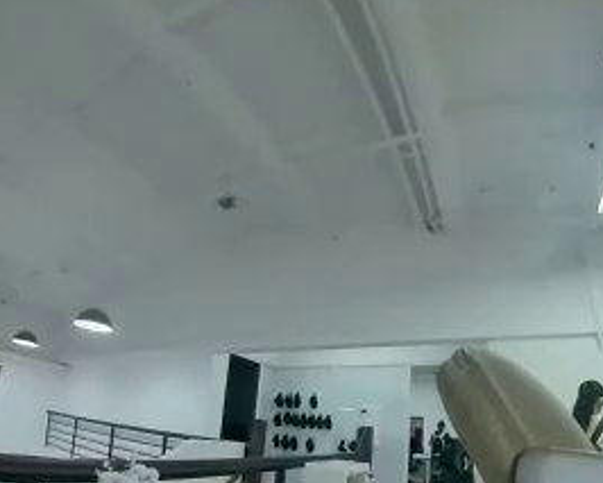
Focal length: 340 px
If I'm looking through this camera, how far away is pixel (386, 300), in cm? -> 347.4
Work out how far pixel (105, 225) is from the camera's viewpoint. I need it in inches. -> 169.3
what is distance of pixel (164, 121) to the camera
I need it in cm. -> 298.4
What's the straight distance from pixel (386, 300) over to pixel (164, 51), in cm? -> 293.5
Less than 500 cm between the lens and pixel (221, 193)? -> Yes
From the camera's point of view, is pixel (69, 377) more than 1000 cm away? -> No
